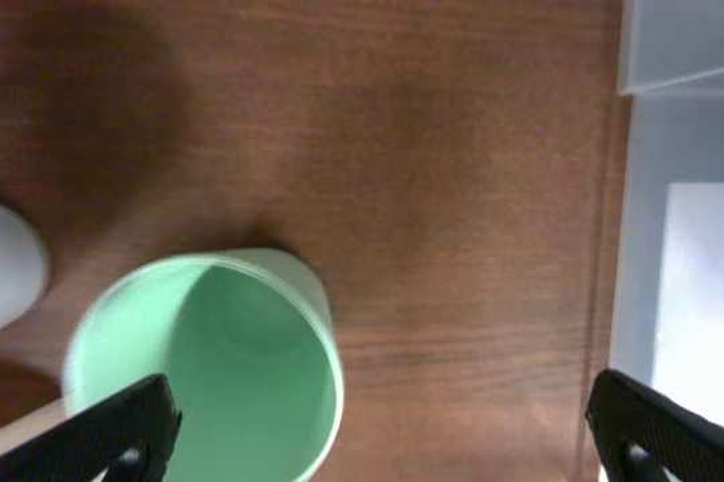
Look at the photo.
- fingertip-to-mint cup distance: 13.1 cm
